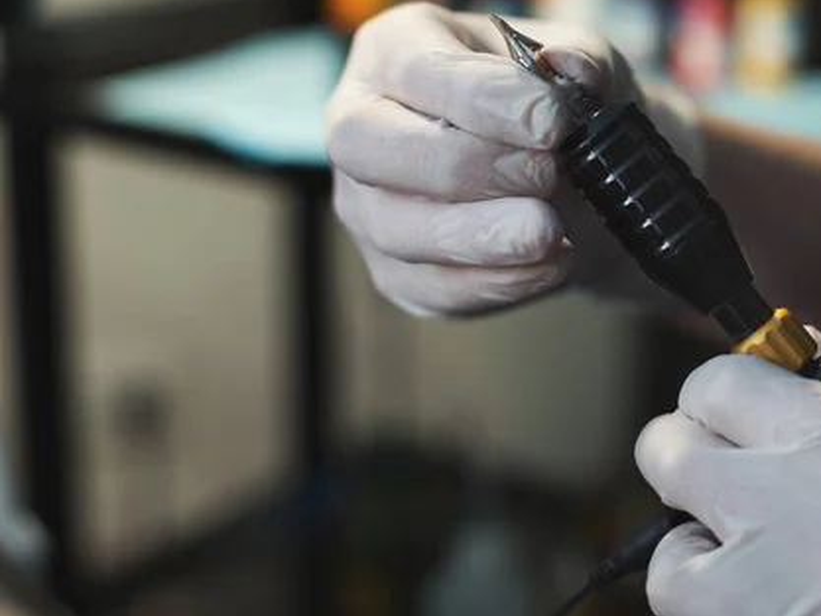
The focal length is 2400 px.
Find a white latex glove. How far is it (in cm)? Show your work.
Position in the image: (469, 162)
Edges: (398, 8), (532, 296)
Apparent size = sqrt((532 - 398)^2 + (296 - 8)^2) = 318 px
Real size: about 9.6 cm
Depth = focal length * real size / apparent size = 2400 * 9.6 / 318 = 72.5 cm
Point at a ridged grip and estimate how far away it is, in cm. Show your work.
Position in the image: (656, 207)
Edges: (587, 123), (729, 298)
Apparent size = sqrt((729 - 587)^2 + (298 - 123)^2) = 225 px
Real size: about 6.1 cm
Depth = focal length * real size / apparent size = 2400 * 6.1 / 225 = 65.1 cm
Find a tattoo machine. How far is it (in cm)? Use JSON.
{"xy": [682, 252], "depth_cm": 65.0}
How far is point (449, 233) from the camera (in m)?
0.721
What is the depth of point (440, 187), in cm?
71.5
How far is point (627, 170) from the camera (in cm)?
64.9
